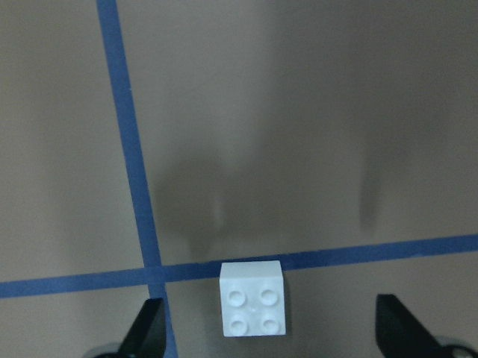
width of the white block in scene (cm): 3.1
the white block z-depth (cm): 16.9
